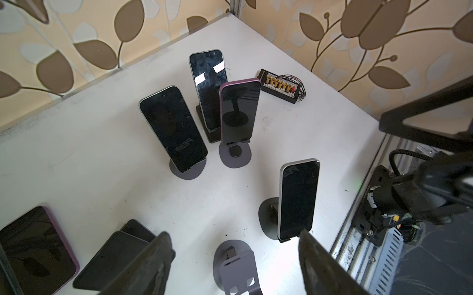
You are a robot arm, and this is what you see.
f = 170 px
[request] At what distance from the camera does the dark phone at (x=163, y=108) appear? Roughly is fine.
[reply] About 28 centimetres.
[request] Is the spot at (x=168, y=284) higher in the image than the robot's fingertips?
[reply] No.
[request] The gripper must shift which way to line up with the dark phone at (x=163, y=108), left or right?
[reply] Left.
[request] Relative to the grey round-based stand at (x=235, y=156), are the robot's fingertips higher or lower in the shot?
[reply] In the shot, the robot's fingertips appear lower than the grey round-based stand at (x=235, y=156).
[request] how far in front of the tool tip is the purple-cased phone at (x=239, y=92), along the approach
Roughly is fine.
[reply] About 22 centimetres.
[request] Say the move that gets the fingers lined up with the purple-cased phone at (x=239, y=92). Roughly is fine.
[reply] 1 centimetre right, 4 centimetres up.
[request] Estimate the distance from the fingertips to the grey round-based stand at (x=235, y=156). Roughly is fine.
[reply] About 33 centimetres.
